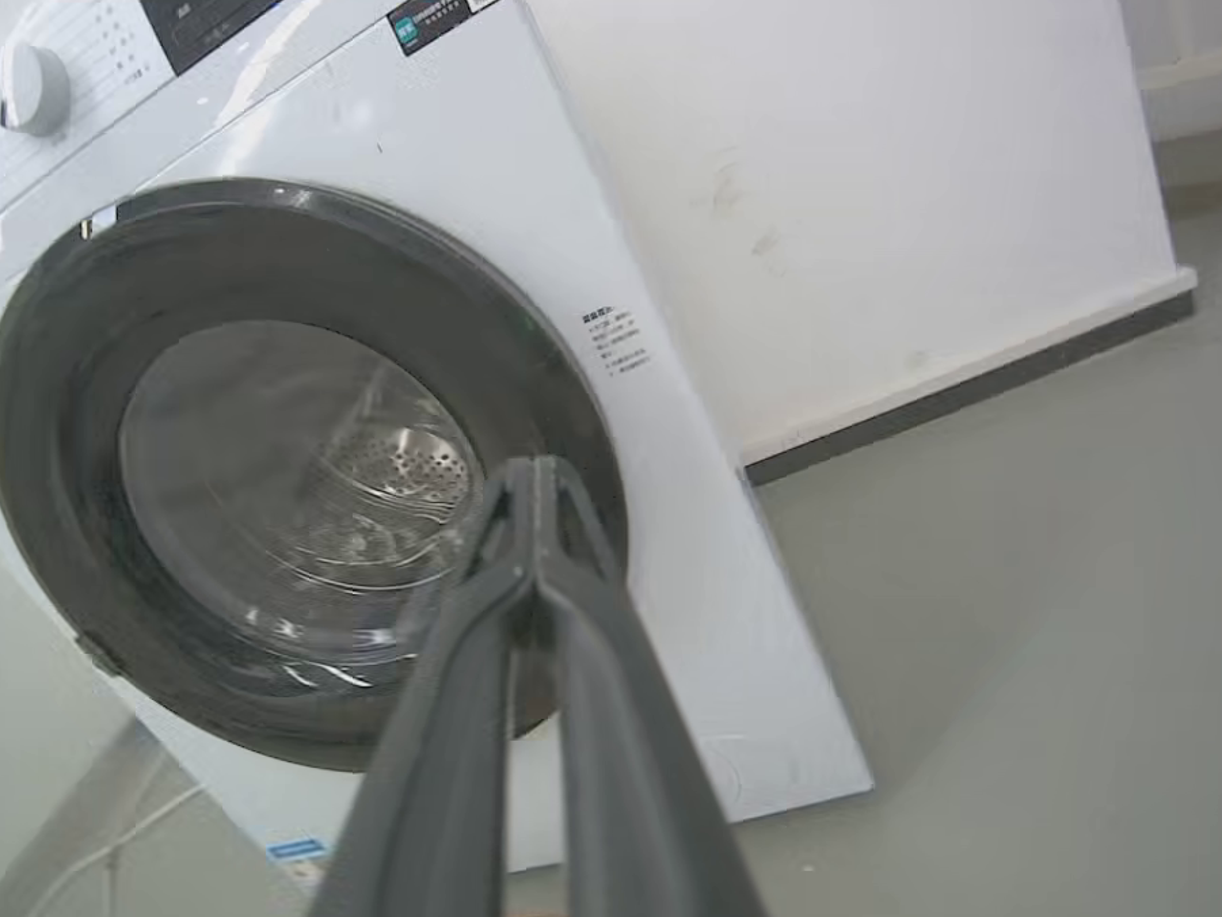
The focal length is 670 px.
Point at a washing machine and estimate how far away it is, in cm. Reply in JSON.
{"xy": [221, 280], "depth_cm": 42.8}
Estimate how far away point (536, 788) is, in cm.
59.3
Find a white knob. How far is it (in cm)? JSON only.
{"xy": [29, 76], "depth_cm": 40.7}
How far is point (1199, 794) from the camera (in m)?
0.480
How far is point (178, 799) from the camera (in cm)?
118.2
